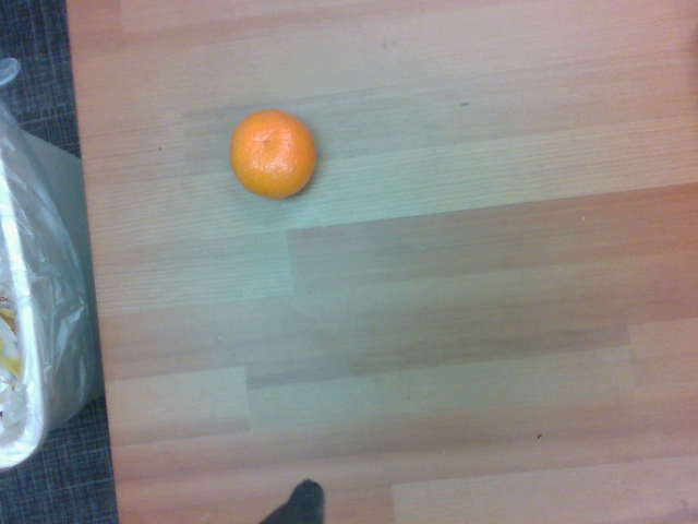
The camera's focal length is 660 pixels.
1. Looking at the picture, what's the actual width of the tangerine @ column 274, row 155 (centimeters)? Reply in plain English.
Side to side, the width of the tangerine @ column 274, row 155 is about 5 cm.
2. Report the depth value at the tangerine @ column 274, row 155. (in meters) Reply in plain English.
The tangerine @ column 274, row 155 has a depth from the camera of 0.39 m.
